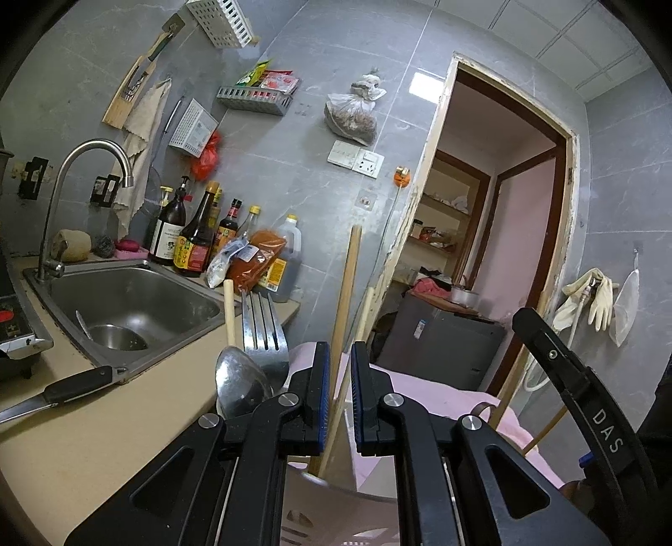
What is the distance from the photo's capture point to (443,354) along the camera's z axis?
1222 millimetres

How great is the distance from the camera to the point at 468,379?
125.0 cm

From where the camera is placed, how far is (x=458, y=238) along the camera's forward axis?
2.093 metres

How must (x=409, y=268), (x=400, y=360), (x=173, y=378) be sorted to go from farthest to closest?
(x=409, y=268)
(x=400, y=360)
(x=173, y=378)

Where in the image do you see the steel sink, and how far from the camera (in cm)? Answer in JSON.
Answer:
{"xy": [139, 307], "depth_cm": 52.7}

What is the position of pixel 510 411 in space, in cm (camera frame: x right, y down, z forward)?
(38.8, 28.7, 42.7)

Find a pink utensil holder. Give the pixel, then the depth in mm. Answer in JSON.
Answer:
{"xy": [336, 504], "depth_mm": 79}

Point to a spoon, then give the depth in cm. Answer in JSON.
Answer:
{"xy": [240, 382], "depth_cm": 10.3}

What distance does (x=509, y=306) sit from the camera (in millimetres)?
1302

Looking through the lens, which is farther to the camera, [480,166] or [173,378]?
[480,166]

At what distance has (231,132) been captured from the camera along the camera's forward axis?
2.551ft

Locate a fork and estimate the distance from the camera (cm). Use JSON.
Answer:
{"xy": [263, 332], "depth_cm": 13.8}

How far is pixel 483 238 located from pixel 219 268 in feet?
6.537

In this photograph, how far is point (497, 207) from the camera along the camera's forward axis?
5.770 ft

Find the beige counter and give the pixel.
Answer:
(105, 441)

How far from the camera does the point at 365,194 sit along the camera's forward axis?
0.793m

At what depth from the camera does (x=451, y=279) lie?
202.8 centimetres

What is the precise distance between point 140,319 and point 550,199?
76.94 inches

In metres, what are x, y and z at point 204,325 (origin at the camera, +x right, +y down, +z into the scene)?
(-0.235, 0.075, 0.408)

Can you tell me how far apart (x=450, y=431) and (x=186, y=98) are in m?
0.920

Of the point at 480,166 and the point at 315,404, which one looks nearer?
the point at 315,404

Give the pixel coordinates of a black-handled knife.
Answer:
(63, 391)

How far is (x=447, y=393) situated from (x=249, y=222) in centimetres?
74.1
